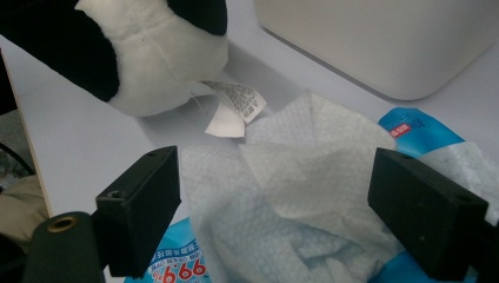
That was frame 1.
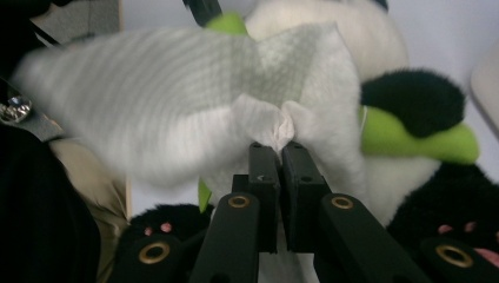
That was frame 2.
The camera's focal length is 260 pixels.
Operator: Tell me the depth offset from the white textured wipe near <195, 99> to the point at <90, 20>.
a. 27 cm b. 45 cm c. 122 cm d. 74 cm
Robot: c.
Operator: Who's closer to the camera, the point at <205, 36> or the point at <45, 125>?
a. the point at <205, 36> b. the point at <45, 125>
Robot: a.
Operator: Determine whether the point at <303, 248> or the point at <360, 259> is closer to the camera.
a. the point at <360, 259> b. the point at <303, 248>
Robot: a.
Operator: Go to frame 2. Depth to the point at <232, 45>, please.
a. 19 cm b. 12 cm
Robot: b.
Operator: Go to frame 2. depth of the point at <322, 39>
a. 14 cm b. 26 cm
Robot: a.
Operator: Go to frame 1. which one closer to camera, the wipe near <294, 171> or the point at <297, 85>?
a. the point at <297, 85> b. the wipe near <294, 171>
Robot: b.
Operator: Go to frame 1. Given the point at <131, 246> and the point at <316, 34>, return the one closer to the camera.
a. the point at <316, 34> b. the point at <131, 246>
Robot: b.
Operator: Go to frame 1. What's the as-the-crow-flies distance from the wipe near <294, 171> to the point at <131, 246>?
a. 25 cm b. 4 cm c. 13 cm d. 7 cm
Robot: d.
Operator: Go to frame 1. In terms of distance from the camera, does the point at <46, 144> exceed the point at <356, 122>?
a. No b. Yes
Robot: b.
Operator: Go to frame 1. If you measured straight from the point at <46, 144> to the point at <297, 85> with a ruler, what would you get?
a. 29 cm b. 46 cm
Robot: a.
